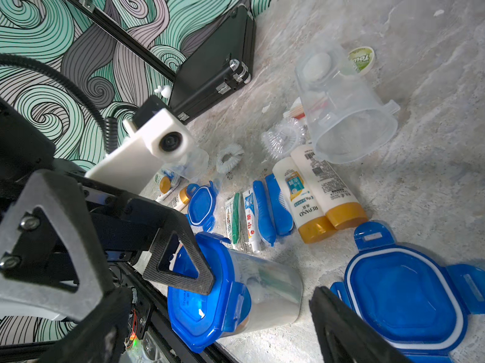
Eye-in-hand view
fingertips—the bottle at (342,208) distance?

About 20.1 cm straight-line.

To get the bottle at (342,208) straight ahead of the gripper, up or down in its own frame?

The gripper should go down.

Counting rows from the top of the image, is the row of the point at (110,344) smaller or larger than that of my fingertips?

The row number is larger for the point at (110,344).

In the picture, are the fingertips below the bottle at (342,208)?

Yes.

